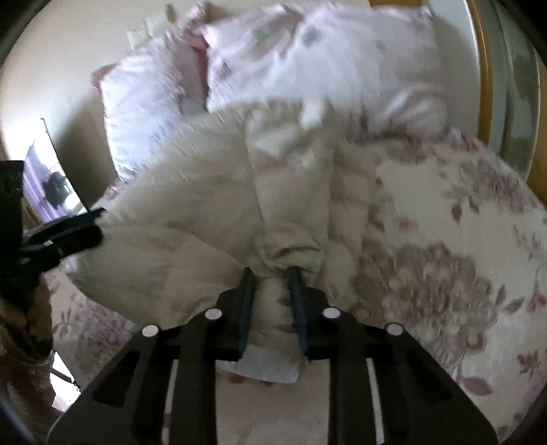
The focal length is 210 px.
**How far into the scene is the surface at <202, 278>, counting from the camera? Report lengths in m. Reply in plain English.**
The distance from the camera to the surface at <202, 278> is 0.120 metres.

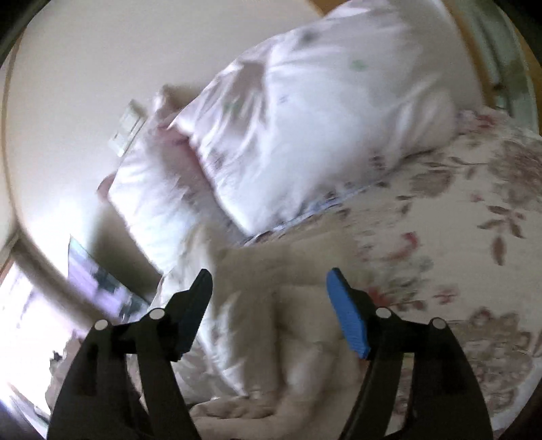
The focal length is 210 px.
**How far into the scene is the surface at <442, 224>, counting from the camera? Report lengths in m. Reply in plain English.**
The distance from the camera to the surface at <442, 224> is 0.200 metres.

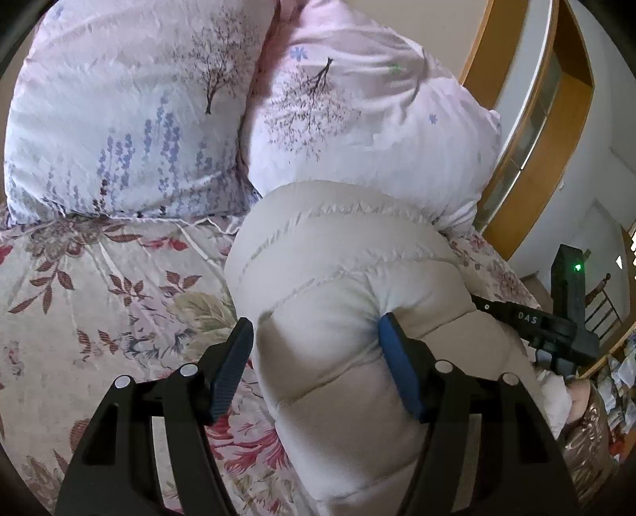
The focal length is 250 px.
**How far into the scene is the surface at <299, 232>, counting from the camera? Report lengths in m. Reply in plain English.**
The distance from the camera to the surface at <299, 232> is 0.144 metres.

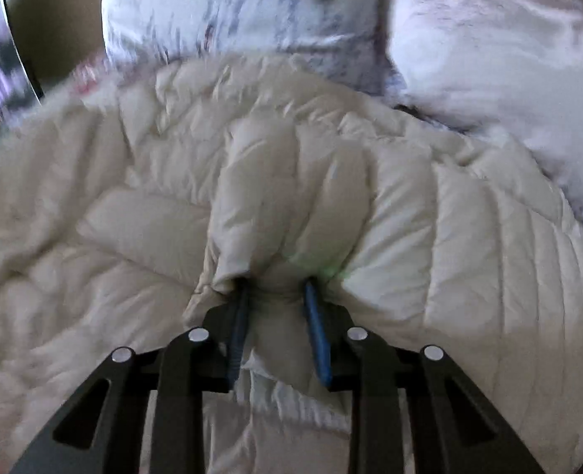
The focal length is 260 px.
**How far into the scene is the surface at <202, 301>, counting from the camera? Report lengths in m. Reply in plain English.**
The distance from the camera to the surface at <202, 301> is 0.118 metres.

